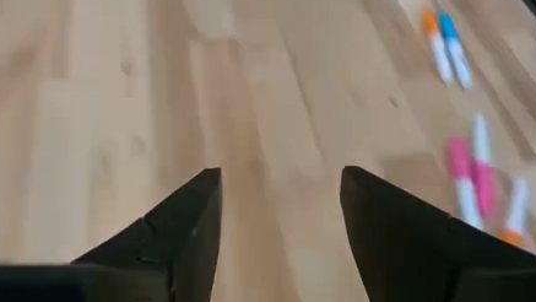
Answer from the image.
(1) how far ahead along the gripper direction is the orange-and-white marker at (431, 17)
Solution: Looks like 31 centimeters.
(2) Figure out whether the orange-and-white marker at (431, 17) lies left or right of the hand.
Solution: Right, no doubt.
